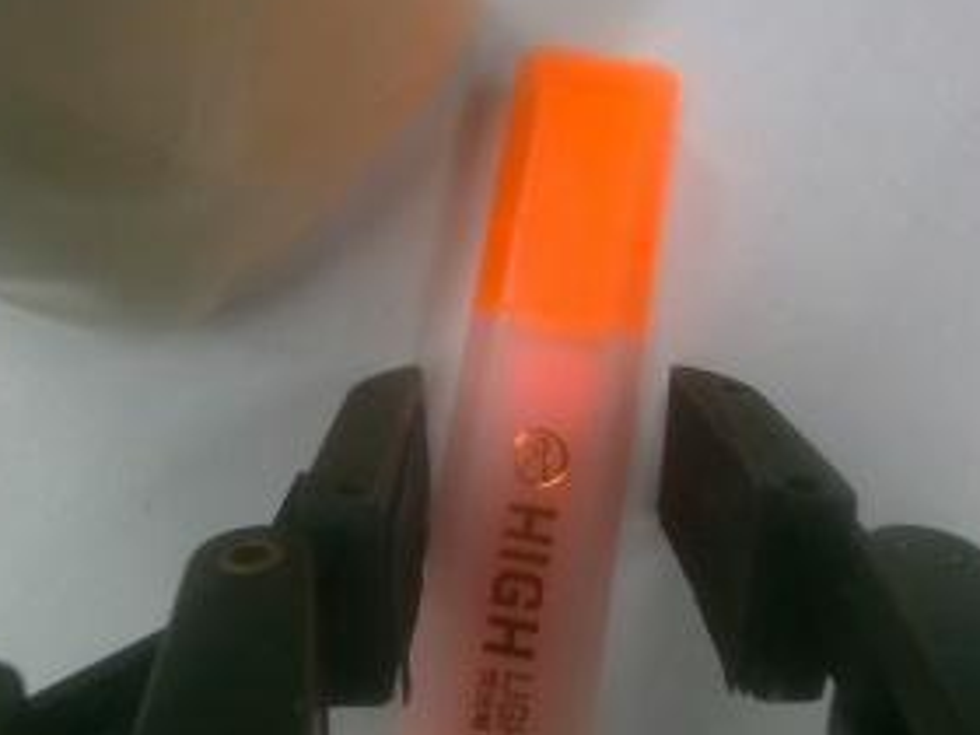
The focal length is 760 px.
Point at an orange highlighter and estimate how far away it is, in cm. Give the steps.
Position in the image: (526, 505)
Edges: (453, 421), (627, 444)
Apparent size = √((627 - 453)² + (444 - 421)²) = 176 px
Actual size ≈ 2.3 cm
Depth = focal length × actual size / apparent size = 760 × 2.3 / 176 = 9.9 cm
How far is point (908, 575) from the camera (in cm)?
6.4
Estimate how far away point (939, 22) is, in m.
0.120
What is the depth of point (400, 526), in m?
0.075
